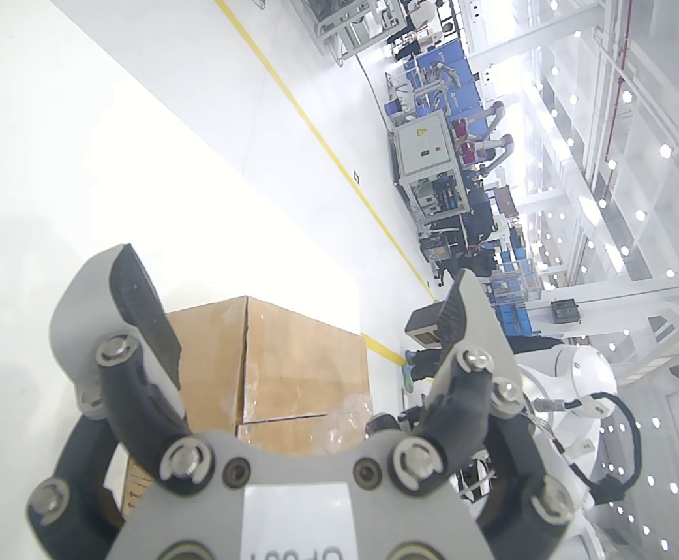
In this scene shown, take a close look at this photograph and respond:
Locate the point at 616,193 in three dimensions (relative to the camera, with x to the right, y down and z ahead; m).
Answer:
(5.293, -1.630, 6.022)

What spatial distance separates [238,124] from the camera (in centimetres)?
162.5

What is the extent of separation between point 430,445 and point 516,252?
797.6 cm

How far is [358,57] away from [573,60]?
13.659 feet

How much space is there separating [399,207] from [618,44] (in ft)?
13.058

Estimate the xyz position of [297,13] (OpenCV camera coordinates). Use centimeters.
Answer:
(-38.3, -250.8, 267.2)

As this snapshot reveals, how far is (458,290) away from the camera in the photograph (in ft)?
0.372

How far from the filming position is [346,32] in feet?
11.054

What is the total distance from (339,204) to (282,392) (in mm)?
2518

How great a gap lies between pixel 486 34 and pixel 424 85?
4.674 ft

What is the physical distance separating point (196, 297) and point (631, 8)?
255.25 inches

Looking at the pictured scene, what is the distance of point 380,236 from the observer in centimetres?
366.3

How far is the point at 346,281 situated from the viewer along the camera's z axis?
3.133 ft

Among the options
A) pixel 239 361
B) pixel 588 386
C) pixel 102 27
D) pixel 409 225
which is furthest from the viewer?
pixel 409 225

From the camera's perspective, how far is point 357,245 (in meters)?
2.966

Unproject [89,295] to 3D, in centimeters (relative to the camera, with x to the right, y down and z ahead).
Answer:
(-6.4, 0.4, 7.3)

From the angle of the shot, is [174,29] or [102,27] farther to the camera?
[174,29]

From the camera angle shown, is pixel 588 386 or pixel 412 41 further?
pixel 412 41

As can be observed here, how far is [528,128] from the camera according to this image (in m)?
6.329

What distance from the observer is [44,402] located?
0.883 ft

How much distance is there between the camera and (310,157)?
2.375 meters

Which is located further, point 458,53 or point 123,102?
point 458,53

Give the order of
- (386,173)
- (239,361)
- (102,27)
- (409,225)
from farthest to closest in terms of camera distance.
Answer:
(409,225)
(386,173)
(102,27)
(239,361)
